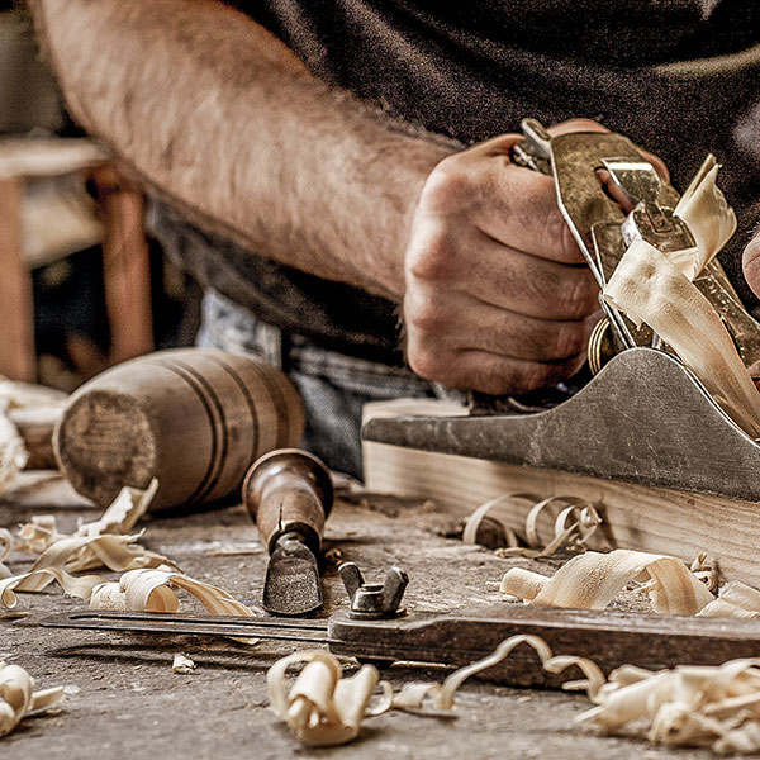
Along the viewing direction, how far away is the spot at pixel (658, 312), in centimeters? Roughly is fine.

It's roughly 68 cm from the lens.

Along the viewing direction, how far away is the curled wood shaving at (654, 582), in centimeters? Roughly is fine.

It's roughly 64 cm from the lens.

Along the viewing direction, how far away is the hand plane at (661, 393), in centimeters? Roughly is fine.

It's roughly 69 cm from the lens.

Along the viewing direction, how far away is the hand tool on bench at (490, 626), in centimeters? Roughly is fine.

It's roughly 55 cm from the lens.

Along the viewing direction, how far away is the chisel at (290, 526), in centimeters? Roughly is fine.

It's roughly 70 cm from the lens.

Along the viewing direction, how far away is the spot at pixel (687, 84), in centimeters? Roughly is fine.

It's roughly 91 cm from the lens.

